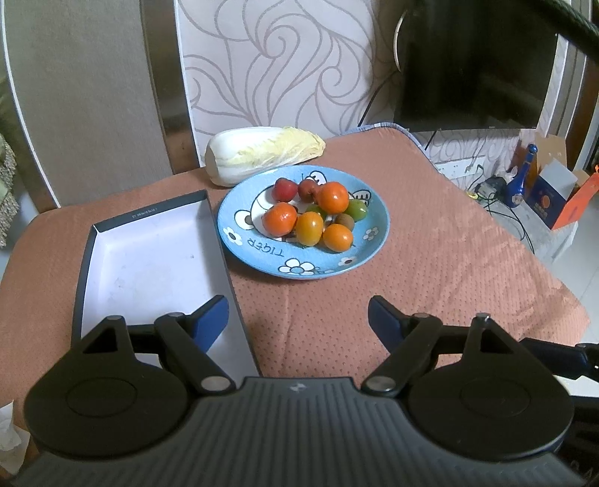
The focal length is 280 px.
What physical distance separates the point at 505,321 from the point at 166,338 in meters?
0.32

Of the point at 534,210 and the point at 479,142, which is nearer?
the point at 479,142

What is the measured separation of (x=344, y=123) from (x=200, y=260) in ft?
1.62

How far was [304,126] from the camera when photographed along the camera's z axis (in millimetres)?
599

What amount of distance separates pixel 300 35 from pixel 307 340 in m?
0.53

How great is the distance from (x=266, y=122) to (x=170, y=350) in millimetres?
559

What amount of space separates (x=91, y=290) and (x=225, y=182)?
233mm

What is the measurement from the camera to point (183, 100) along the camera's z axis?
405 mm

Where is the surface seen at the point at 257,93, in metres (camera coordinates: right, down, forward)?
(-0.085, -0.286, 0.508)

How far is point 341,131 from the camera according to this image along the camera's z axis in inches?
25.25

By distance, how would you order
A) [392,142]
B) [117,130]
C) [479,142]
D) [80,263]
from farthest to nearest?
[479,142] → [392,142] → [117,130] → [80,263]

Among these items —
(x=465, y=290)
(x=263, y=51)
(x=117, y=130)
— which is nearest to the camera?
(x=465, y=290)

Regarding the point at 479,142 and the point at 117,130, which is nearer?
the point at 117,130

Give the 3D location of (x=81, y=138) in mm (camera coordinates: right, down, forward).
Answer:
(-391, -175, 367)

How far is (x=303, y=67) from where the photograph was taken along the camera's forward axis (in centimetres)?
50.3

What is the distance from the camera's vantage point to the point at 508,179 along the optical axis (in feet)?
3.29

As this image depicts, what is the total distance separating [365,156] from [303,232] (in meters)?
0.26

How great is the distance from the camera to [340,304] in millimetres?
265

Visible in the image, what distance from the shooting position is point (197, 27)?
37.3 centimetres

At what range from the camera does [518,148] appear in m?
1.00

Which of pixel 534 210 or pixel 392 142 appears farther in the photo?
pixel 534 210

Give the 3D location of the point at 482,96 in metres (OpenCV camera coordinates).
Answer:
(0.527, -0.402, 0.608)

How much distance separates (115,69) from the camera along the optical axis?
0.32 m
